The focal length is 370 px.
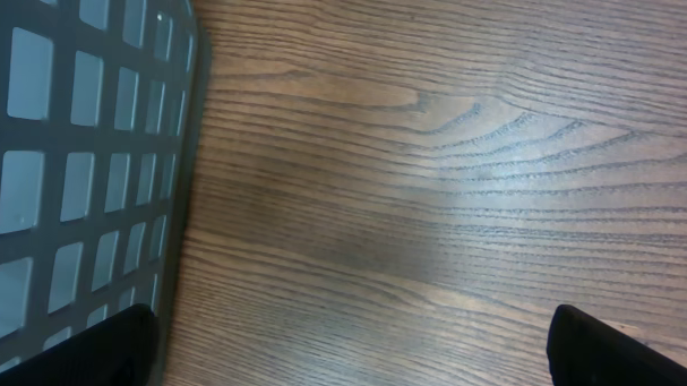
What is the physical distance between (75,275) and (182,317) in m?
0.135

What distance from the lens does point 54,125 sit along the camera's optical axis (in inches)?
5.02

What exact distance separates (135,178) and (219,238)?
0.304 ft

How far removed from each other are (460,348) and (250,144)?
19.9 cm

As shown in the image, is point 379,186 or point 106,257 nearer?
point 106,257

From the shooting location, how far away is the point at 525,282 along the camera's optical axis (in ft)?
0.774

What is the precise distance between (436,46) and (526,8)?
0.193ft

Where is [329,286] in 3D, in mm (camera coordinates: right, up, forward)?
(-9, -65, 254)

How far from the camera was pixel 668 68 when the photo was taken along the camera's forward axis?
216mm

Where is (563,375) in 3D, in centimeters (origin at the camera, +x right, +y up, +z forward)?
(5.0, -4.2, 8.2)

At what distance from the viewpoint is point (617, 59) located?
0.220m

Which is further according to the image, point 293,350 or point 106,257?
point 293,350

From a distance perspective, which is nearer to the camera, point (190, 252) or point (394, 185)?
point (394, 185)

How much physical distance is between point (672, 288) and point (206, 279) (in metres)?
0.308

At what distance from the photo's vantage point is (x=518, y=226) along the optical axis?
0.769ft

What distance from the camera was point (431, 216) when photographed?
24.1cm

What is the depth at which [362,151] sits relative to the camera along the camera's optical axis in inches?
9.63

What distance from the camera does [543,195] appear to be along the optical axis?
0.231m

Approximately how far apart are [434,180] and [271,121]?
11.6 cm

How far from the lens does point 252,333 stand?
265 millimetres

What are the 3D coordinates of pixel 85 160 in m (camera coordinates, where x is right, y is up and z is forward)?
(-0.101, 0.013, 0.144)
